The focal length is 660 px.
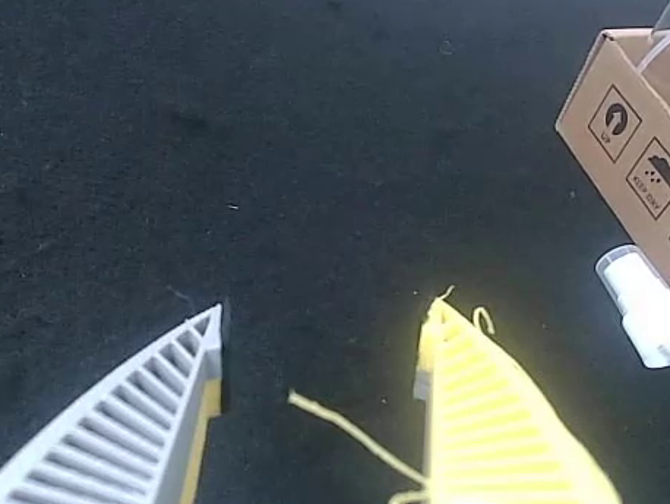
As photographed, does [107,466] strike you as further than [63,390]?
No

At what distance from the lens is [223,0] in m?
0.37

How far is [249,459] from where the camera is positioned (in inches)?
8.05

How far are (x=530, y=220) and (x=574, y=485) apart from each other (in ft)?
0.70

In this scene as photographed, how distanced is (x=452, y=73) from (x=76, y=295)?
0.23 meters

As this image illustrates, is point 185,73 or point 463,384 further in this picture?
point 185,73

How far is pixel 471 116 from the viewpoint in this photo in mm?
334

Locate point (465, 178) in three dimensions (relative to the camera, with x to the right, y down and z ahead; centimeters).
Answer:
(5.9, -3.3, 30.3)

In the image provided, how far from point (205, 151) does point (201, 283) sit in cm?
7.2

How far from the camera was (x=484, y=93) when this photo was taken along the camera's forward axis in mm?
348

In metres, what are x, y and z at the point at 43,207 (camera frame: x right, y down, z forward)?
(-0.114, -0.017, 0.256)

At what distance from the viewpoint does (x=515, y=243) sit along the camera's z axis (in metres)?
0.28

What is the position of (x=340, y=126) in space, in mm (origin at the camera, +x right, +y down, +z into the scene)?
(2, -59, 314)

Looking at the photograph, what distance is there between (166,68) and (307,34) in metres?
0.08

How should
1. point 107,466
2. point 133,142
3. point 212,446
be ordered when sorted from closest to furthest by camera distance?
point 107,466 → point 212,446 → point 133,142

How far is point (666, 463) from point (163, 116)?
240mm

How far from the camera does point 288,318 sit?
23.9 cm

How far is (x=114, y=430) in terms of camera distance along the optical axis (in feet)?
0.32

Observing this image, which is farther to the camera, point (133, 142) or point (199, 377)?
point (133, 142)

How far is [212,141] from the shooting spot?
0.29m

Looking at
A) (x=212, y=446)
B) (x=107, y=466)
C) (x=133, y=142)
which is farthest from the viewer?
(x=133, y=142)

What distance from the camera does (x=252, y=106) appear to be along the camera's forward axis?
31.4 centimetres

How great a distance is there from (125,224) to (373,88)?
0.487 feet
